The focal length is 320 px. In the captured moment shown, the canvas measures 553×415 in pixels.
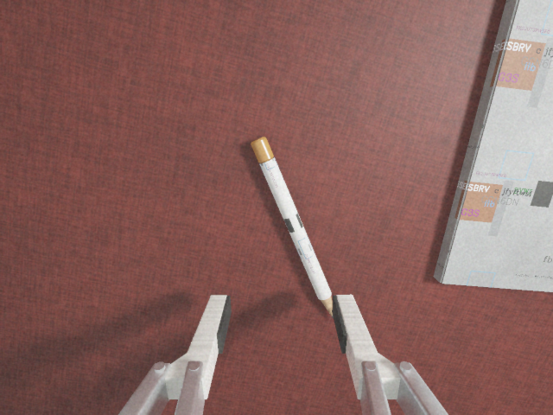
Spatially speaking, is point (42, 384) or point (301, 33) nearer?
point (301, 33)

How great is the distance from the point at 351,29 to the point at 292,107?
5.2 centimetres

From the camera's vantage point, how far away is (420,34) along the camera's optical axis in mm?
176

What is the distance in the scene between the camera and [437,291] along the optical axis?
0.221 meters

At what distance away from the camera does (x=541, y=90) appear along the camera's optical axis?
178 millimetres

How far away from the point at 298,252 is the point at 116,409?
0.187m

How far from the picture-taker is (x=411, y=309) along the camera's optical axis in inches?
8.84

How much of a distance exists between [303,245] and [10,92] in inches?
7.43

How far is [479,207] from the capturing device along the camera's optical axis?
0.195 m

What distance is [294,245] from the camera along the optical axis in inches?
8.18

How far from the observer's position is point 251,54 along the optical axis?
175mm

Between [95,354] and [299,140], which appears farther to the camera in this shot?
[95,354]

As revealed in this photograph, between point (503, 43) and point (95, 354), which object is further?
point (95, 354)

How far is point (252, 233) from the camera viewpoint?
8.04 inches

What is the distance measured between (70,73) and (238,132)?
9.7cm

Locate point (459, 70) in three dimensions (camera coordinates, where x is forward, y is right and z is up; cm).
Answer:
(18.2, 10.6, 7.9)

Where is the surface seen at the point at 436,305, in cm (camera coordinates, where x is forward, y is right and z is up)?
(22.4, 11.4, -7.0)
